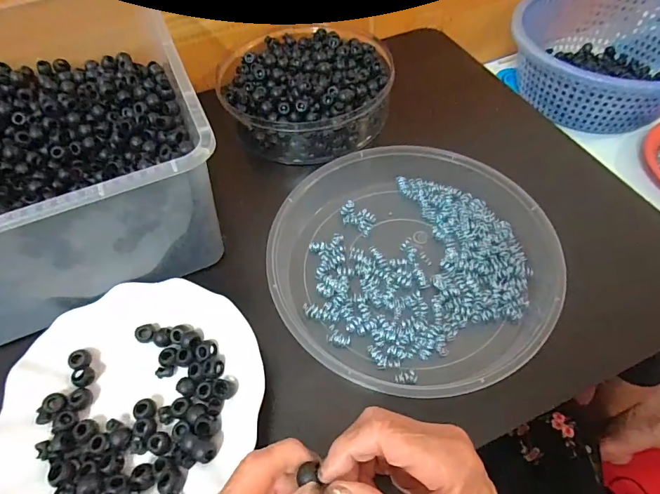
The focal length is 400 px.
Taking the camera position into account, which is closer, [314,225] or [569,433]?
[314,225]

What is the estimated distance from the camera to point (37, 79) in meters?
0.404

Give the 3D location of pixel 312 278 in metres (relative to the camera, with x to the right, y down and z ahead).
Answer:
(-0.015, 0.028, 0.354)

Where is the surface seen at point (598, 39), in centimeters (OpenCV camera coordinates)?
(46.2, -35.7, 69.0)

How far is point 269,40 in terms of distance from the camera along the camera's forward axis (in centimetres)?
50.8

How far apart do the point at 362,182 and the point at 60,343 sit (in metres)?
0.302

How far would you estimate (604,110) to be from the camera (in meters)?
0.542

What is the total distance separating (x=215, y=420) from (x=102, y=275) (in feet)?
0.526

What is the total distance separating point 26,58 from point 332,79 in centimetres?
31.5

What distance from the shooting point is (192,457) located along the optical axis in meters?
0.260

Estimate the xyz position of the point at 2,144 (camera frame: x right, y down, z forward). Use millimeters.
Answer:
(-310, -97, 379)

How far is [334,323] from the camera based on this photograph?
32.2 cm

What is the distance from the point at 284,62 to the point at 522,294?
36.0 cm

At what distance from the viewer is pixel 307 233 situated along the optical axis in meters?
0.382

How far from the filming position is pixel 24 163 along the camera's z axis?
37.8 centimetres

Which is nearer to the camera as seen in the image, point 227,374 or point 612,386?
point 227,374

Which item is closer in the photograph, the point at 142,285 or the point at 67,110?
the point at 142,285

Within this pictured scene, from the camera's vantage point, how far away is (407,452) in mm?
209

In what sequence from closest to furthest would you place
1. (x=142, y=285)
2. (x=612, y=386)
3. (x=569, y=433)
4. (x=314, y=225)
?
(x=142, y=285) < (x=314, y=225) < (x=569, y=433) < (x=612, y=386)

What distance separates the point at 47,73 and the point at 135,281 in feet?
0.829

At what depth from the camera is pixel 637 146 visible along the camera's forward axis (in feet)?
1.857

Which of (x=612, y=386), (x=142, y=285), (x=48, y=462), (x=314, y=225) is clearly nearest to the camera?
(x=48, y=462)

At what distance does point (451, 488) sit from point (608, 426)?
76.2 centimetres
